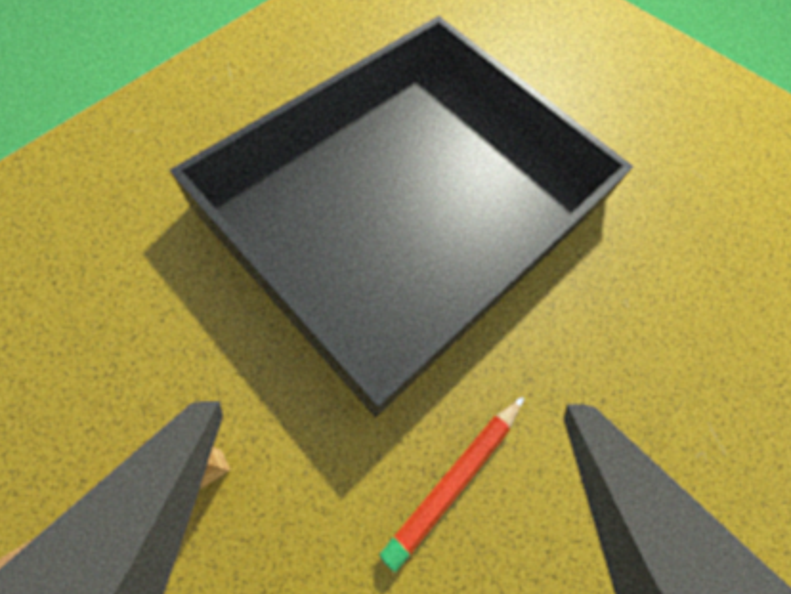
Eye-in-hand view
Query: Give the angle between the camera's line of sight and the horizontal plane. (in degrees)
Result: 67
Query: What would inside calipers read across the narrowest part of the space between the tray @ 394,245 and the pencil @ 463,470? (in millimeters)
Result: 42
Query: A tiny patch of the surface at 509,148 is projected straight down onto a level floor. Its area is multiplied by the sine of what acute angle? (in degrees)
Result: 90
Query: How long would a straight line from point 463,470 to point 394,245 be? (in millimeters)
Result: 132
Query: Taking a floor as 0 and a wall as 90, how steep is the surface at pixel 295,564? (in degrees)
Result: 0
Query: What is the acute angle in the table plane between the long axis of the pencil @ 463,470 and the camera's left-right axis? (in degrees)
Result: 46
